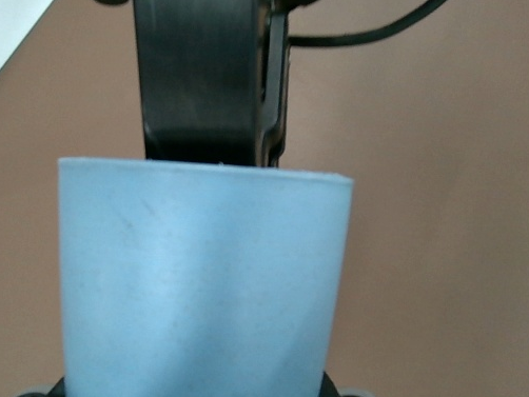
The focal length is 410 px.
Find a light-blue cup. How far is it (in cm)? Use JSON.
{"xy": [200, 268], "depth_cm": 8.1}
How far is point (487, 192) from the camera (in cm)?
58.6
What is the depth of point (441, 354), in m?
0.53
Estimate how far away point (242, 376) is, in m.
0.09
